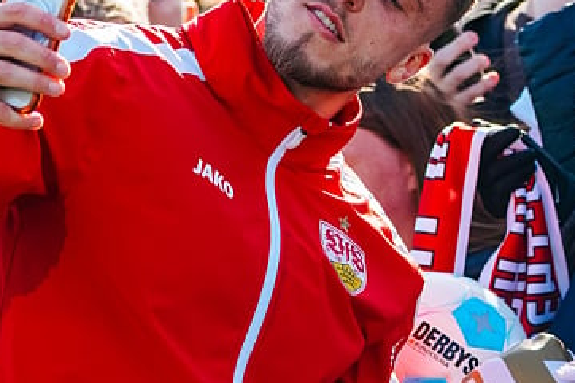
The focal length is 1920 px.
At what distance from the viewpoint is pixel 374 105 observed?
203 inches

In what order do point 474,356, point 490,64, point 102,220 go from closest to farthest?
point 102,220, point 474,356, point 490,64

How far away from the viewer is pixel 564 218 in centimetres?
485

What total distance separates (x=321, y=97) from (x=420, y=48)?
281 millimetres

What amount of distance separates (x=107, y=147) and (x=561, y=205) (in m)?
1.90

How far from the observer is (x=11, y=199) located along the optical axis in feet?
10.3

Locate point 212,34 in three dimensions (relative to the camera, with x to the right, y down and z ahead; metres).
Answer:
(-0.14, -0.28, 3.46)

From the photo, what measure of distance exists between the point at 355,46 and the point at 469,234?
141 cm

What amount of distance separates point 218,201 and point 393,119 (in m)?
1.86

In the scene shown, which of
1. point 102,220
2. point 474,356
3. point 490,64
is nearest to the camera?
point 102,220

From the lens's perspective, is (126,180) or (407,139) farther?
(407,139)

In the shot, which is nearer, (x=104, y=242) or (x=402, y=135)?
(x=104, y=242)

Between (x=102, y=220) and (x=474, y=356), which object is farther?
(x=474, y=356)

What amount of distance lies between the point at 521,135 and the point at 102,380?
1.87 meters

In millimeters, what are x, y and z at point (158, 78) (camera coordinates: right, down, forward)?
(-224, -196, 3350)

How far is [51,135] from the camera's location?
320 cm

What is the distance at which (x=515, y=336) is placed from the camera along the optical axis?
4504 mm

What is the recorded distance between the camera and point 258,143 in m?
3.44

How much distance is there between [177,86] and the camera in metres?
3.37

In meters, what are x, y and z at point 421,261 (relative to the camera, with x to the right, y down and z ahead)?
(0.33, 0.17, 4.76)

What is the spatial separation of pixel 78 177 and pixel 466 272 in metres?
1.84

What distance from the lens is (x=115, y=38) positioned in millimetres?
3337

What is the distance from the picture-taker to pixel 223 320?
332cm
